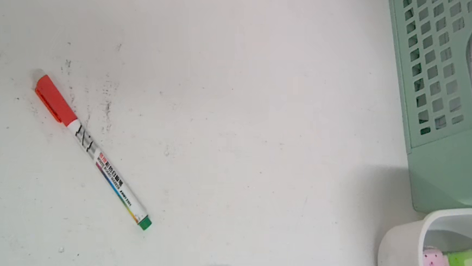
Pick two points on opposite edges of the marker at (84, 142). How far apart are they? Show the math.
Real span ~ 14.2 cm
Endpoints: (39, 80), (147, 228)
Apparent span = sqrt((147 - 39)**2 + (228 - 80)**2) = 183 px
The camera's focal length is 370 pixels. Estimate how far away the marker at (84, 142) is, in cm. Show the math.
Depth = focal length * real span / apparent span = 370 * 14.2 / 183 = 28.7 cm
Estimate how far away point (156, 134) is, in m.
0.332
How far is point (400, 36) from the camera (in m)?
0.515
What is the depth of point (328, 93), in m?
0.436
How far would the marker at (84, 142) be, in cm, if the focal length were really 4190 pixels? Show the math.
Depth = focal length * real span / apparent span = 4190 * 14.2 / 183 = 325.1 cm
